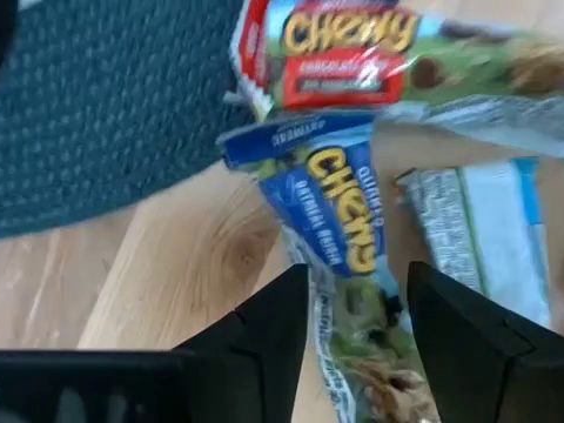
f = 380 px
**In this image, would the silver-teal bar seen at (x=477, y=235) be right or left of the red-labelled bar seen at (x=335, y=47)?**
Right

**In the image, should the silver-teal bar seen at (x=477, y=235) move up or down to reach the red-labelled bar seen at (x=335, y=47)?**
Up

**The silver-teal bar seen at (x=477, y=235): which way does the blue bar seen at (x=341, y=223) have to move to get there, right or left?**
Right

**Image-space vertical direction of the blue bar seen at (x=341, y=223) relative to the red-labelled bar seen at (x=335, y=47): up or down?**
Down

